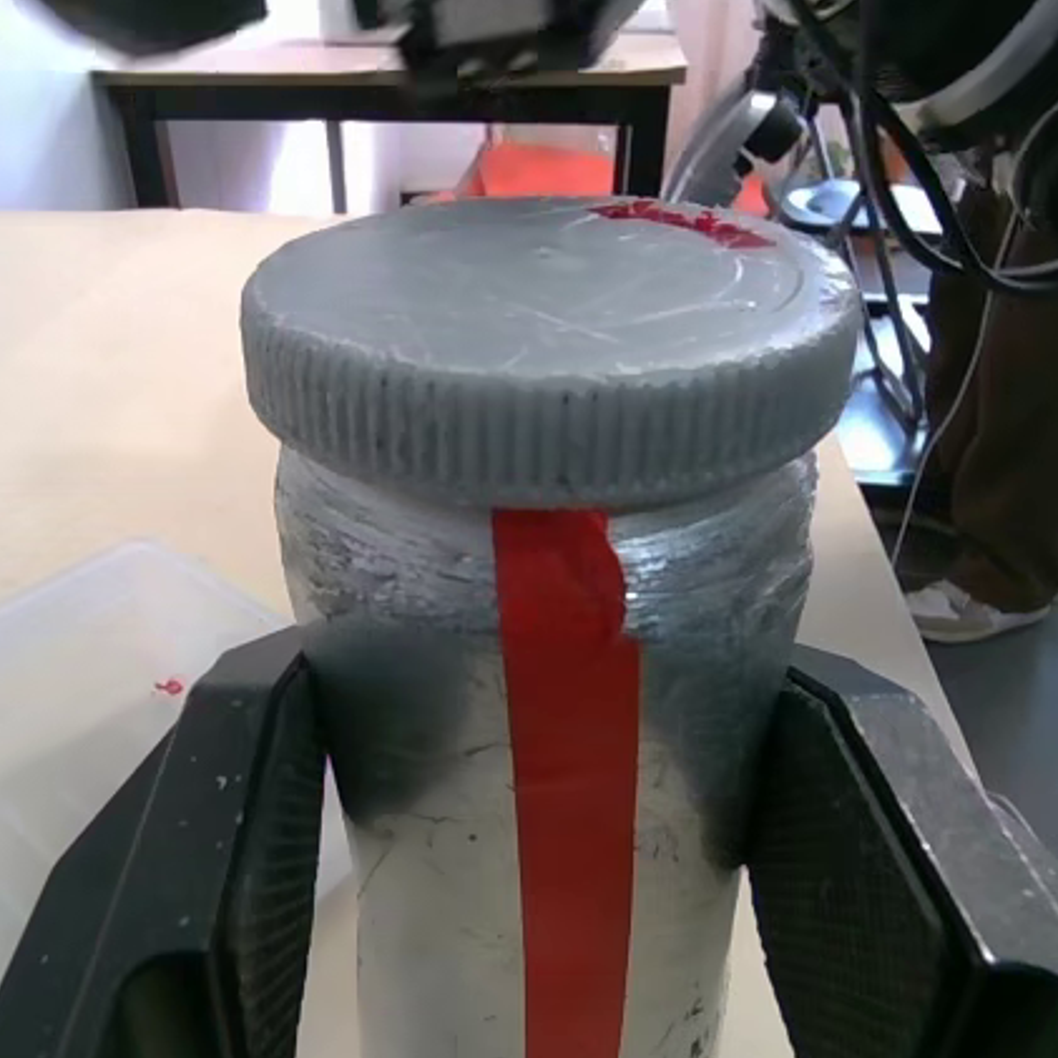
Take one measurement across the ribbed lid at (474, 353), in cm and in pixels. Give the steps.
Actual span ≈ 4.2 cm
Opposite edges: (247, 353), (853, 353)
Span in pixels = 853 - 247 = 606 px
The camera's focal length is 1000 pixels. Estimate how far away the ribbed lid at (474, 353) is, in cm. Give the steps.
Distance = focal length · actual span / span in pixels = 1000 · 4.2 / 606 = 6.9 cm
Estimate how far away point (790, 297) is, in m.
0.071
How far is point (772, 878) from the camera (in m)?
0.085
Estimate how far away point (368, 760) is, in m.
0.081
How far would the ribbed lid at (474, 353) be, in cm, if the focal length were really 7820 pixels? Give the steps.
Distance = focal length · actual span / span in pixels = 7820 · 4.2 / 606 = 54.2 cm
